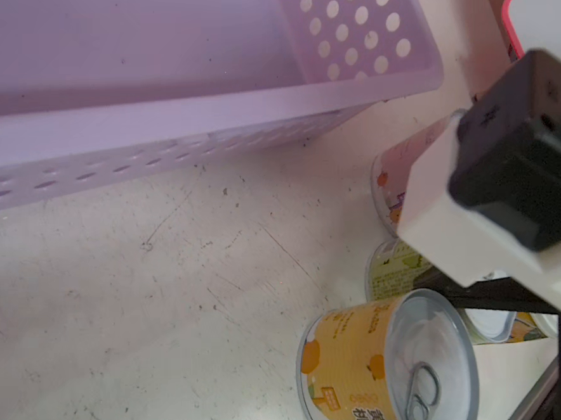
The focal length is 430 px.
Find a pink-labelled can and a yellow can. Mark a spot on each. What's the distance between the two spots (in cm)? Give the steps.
Pink-labelled can: pixel (391, 167), depth ≈ 29.7 cm
Yellow can: pixel (386, 368), depth ≈ 18.7 cm
Difference in the image plane ≈ 11.2 cm
Depth difference = 29.7 − 18.7 = 11.0 cm
Total distance = √(difference in the image plane² + depth difference²) = √(11.2² + 11.0²) = 15.7 cm
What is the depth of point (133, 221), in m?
0.19
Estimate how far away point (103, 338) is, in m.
0.17
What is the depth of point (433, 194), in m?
0.11
